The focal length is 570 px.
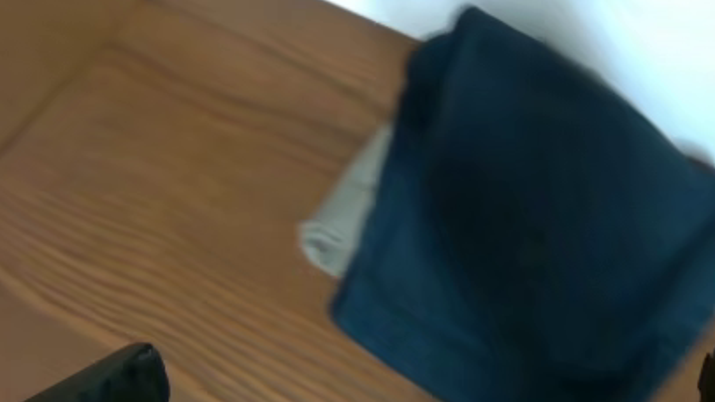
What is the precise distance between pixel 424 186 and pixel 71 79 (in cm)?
34.7

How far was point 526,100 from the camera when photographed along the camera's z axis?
0.397 m

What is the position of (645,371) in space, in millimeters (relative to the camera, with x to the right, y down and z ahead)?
(197, 117, 371)

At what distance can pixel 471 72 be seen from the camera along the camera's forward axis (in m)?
0.405

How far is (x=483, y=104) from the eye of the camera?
0.397 metres

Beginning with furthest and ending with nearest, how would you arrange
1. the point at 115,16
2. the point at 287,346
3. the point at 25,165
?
the point at 115,16, the point at 25,165, the point at 287,346

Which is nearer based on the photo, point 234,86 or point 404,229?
point 404,229

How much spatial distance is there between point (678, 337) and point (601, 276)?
66 mm

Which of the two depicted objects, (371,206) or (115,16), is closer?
(371,206)

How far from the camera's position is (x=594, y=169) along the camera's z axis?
0.382m

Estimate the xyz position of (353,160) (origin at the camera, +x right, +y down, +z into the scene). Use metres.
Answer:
(-0.001, -0.035, 0.494)

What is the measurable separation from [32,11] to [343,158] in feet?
0.867

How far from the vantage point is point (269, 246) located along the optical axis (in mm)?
470

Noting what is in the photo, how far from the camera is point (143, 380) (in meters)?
0.095

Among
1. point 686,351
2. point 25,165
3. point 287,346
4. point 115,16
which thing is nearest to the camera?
point 686,351

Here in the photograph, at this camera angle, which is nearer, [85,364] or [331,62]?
[85,364]

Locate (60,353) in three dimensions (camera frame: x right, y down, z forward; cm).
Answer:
(-21.2, 11.0, 44.9)

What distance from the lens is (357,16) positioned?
551 millimetres

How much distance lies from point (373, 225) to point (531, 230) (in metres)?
0.111

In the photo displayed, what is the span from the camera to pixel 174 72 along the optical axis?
0.537m

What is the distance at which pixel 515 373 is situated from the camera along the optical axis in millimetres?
363

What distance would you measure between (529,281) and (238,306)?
8.69 inches

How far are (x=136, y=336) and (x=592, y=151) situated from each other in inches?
14.15
